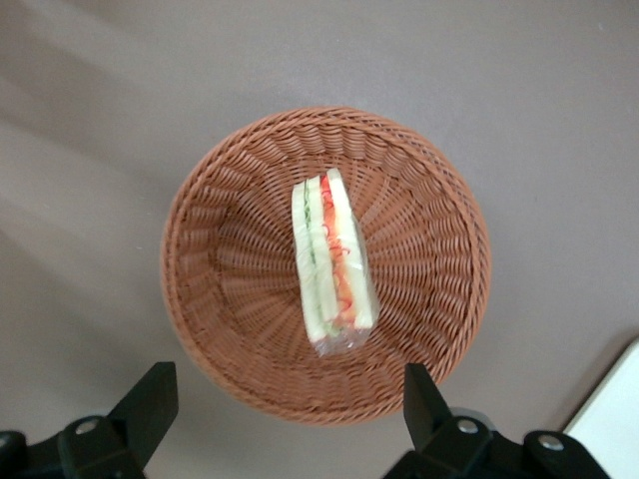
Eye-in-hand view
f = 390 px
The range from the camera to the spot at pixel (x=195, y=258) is 36.9 centimetres.
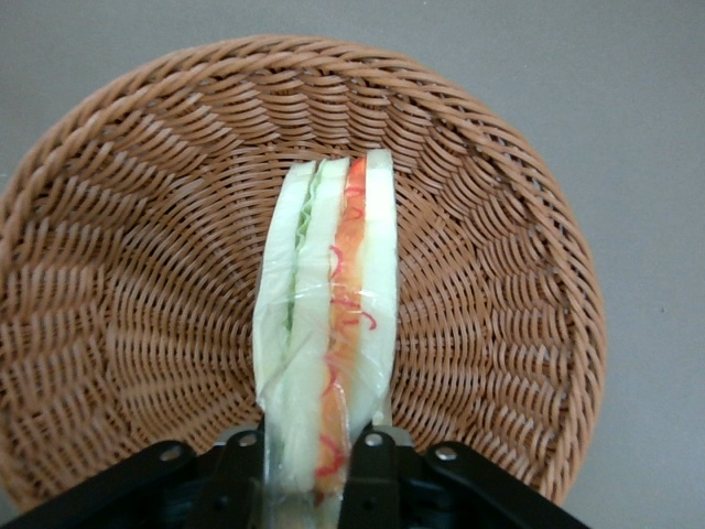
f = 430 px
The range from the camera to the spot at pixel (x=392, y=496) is 8.8 centimetres.
